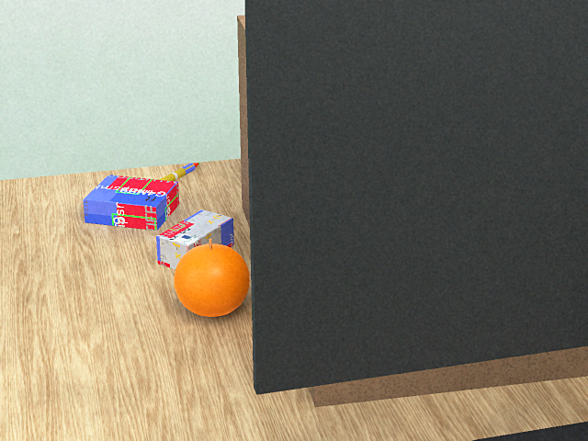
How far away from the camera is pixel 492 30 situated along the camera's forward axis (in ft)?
2.095

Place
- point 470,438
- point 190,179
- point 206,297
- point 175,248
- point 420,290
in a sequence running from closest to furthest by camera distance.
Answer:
point 420,290
point 470,438
point 206,297
point 175,248
point 190,179

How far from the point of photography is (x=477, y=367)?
3.102 ft

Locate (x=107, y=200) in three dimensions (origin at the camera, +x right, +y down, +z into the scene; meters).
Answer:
(-0.202, -0.021, 1.234)

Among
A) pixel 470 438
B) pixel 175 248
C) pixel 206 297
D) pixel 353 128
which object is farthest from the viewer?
pixel 175 248

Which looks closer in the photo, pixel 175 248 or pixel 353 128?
pixel 353 128

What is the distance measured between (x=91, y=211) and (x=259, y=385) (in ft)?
1.937

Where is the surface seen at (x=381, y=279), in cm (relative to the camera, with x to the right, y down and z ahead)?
(5.3, 3.6, 68.8)

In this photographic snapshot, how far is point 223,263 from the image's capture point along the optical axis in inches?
40.72

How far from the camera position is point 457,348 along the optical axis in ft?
2.376

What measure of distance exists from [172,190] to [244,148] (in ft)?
0.337

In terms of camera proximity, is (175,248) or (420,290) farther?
(175,248)

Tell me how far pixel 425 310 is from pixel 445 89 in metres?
0.143

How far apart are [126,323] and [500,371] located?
343 mm

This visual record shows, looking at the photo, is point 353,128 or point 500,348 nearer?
point 353,128

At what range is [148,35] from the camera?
1627 millimetres

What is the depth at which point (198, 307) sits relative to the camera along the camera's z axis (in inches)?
40.86

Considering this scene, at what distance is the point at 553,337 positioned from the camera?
29.13 inches

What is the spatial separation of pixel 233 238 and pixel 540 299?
20.50 inches

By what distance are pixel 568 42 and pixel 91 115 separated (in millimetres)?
1101

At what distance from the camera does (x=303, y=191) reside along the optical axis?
2.134 ft

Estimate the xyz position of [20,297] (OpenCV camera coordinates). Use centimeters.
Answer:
(-26.3, 7.4, 110.0)

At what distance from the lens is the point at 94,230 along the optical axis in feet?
4.051
